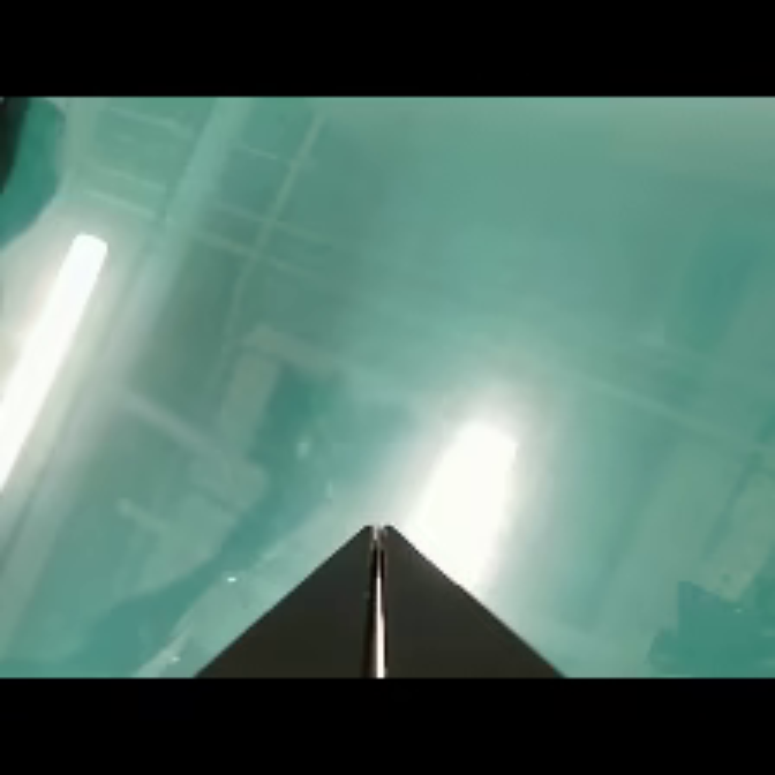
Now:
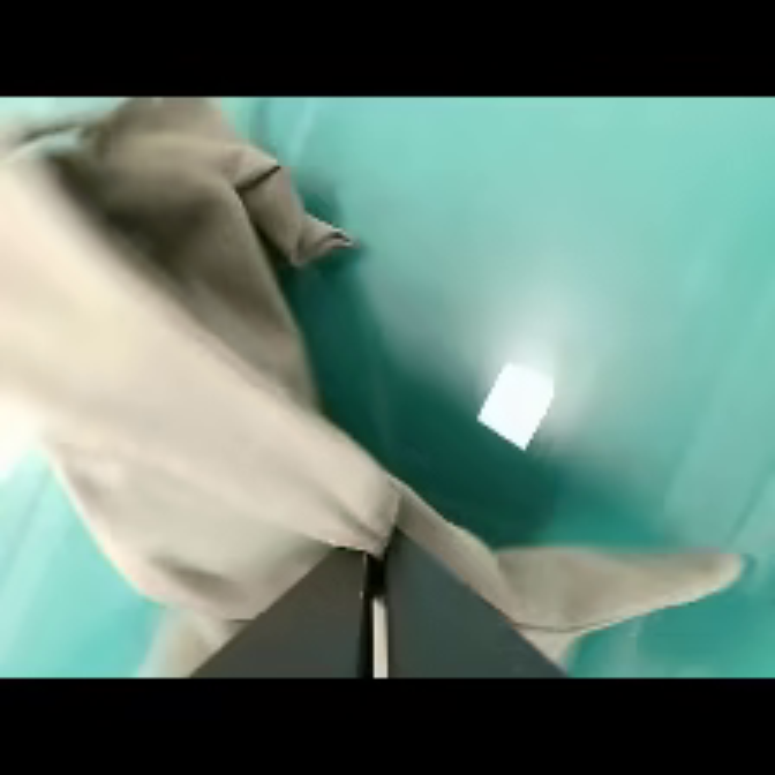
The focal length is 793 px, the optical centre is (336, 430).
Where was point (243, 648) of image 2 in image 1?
on the gripper
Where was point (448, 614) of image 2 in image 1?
on the gripper
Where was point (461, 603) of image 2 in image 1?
on the gripper
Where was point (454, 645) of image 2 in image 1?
on the gripper
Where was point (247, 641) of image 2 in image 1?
on the gripper
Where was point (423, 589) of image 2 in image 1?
on the gripper
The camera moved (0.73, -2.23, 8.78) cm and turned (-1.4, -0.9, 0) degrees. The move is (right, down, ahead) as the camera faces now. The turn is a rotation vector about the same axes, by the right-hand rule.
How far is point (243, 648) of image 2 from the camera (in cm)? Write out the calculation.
Match in image 1: it moves with the camera, so can't triangulate
Depth ≈ 11.0 cm
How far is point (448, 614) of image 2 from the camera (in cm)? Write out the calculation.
Match in image 1: it moves with the camera, so can't triangulate
Depth ≈ 12.3 cm
